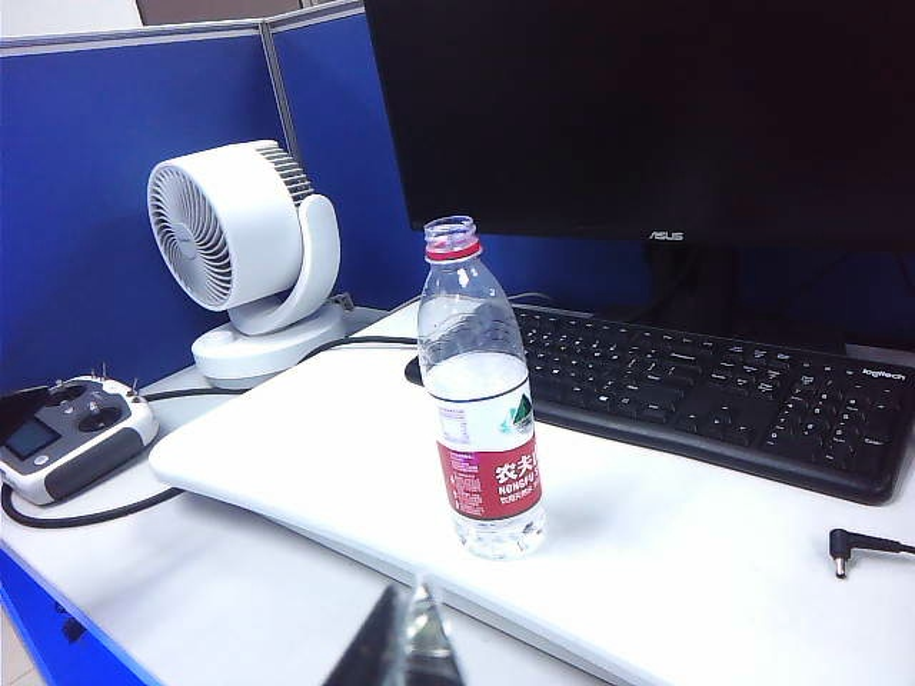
Panning a tight window horizontally from the bottle located at (479, 415) toward the fan located at (250, 257): is that a pan to the right or left?
(1) right
(2) left
Answer:
(2)
A lid slides in horizontally and hides the bottle located at (479, 415) only after hiding the fan located at (250, 257). From which side of the image does it enter: left or right?
(1) left
(2) right
Answer:
(1)
Suppose a radar at the camera lens pinged once. Would the echo off the fan located at (250, 257) arrive after the echo off the bottle located at (479, 415)?
(1) yes
(2) no
Answer:
(1)
